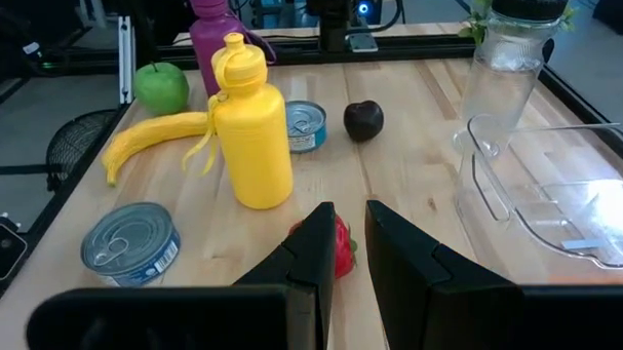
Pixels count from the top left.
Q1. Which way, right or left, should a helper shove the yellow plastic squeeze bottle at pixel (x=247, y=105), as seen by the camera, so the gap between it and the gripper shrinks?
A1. right

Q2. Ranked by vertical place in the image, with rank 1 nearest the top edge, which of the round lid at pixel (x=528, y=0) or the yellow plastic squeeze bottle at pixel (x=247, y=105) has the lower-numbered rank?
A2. the round lid

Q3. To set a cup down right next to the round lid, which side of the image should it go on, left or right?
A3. right

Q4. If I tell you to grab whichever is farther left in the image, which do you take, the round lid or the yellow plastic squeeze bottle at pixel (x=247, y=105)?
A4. the yellow plastic squeeze bottle

